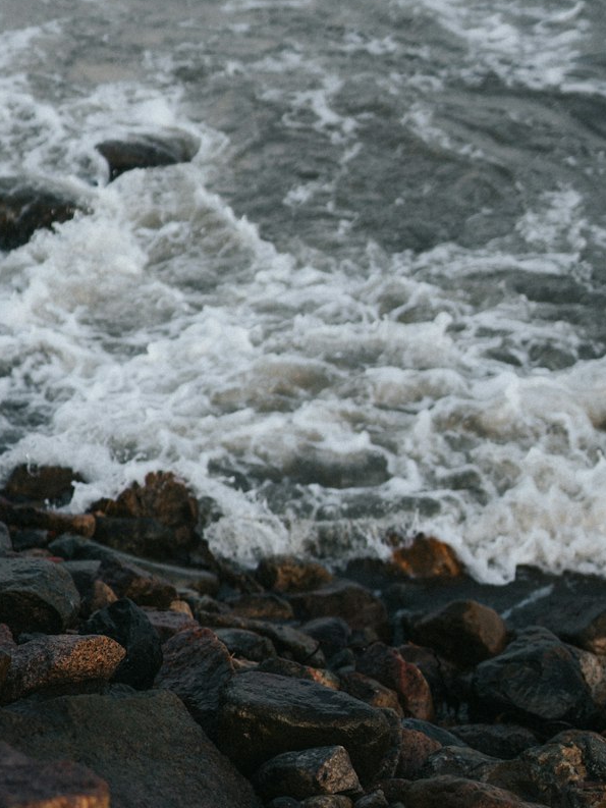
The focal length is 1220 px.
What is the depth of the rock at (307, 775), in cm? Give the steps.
Opposite edges: (253, 780), (355, 770)
True size ~ 30.9 cm
Size in pixels = sqrt((355 - 253)**2 + (780 - 770)**2) = 102 px
Distance = focal length * true size / size in pixels = 1220 * 30.9 / 102 = 369.6 cm
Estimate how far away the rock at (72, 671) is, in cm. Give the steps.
Opposite edges: (9, 669), (125, 655)
True size ~ 37.4 cm
Size in pixels = sqrt((125 - 9)**2 + (669 - 655)**2) = 117 px
Distance = focal length * true size / size in pixels = 1220 * 37.4 / 117 = 390.0 cm
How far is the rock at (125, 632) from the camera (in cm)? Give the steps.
Opposite edges: (102, 607), (150, 686)
True size ~ 31.7 cm
Size in pixels = sqrt((150 - 102)**2 + (686 - 607)**2) = 92 px
Distance = focal length * true size / size in pixels = 1220 * 31.7 / 92 = 420.4 cm
